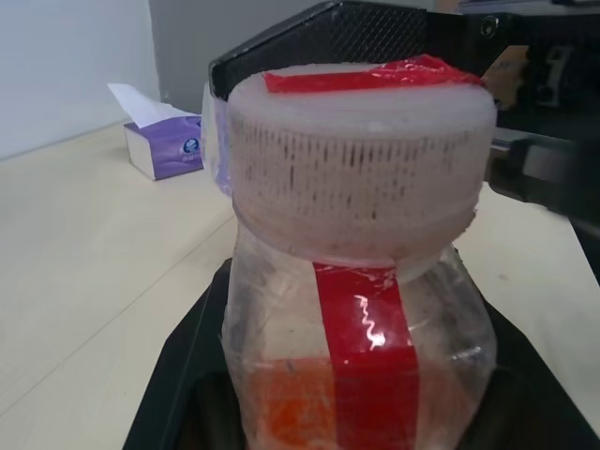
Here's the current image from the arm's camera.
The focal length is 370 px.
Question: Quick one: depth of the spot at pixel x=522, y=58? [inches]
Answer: 4.1 inches

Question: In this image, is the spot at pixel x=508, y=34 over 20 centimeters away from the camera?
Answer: no

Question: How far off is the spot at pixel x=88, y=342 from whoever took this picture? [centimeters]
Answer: 28.3 centimeters

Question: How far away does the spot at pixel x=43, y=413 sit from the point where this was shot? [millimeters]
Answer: 234 millimeters

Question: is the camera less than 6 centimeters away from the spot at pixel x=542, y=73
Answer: no

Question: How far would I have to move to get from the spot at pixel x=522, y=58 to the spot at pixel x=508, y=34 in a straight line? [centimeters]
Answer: 0.8 centimeters

